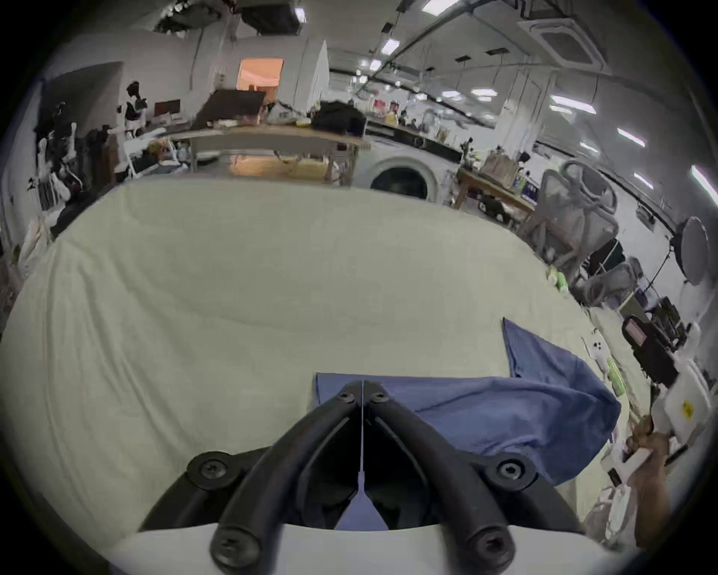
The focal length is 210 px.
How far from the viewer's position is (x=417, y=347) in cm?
27.3

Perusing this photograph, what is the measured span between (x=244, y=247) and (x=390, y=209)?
0.462m

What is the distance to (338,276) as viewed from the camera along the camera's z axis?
0.337 meters

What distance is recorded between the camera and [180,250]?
0.283 meters

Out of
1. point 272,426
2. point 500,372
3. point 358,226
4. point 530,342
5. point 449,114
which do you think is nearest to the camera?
point 272,426

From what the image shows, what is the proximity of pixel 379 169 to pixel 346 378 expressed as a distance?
1.081m

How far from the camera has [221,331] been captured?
0.214 m

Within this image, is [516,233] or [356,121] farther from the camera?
[516,233]

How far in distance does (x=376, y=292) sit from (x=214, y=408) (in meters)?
0.269

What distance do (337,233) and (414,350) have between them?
0.287 m

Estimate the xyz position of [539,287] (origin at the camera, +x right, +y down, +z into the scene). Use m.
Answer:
(0.601, -0.001, 0.545)

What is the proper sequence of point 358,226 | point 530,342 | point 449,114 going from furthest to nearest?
1. point 449,114
2. point 358,226
3. point 530,342

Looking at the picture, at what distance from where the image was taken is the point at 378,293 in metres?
0.332

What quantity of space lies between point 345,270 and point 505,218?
4461mm

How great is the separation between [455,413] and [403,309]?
0.168 meters

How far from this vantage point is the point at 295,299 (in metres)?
0.281

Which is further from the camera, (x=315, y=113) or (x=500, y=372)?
(x=315, y=113)

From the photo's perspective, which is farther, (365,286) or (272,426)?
(365,286)

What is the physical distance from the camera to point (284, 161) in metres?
1.229

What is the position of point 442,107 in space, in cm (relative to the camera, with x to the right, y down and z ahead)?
(280.5, -606.4, 510.4)

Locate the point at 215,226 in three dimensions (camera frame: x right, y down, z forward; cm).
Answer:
(-29.1, -12.4, 35.5)

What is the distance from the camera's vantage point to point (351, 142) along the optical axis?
734mm

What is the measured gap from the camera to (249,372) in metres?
0.193
